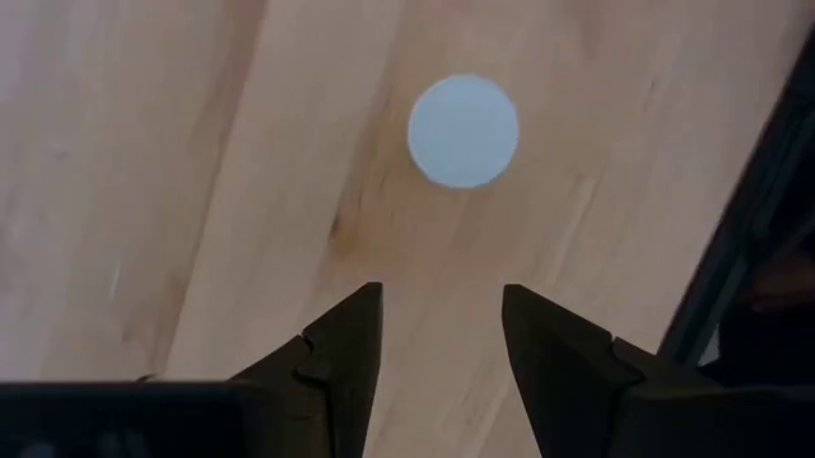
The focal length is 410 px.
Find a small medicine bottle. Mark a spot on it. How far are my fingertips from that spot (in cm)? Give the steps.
Where the fingertips would meet: at (449, 305), depth ≈ 11.0 cm
Small medicine bottle: at (464, 130), depth ≈ 9.7 cm
Forward = object depth - fingertip depth = 9.7 - 11.0 = -1.3 cm
Right of the fingertips ≈ 0.2 cm
Down from the fingertips ≈ -4.3 cm
Straight-line distance = √(forward² + right² + down²) = √((-1.3)² + 0.2² + (-4.3)²) = 4.5 cm
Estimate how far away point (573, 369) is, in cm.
6.8
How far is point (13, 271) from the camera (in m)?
0.15
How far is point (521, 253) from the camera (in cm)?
17.1
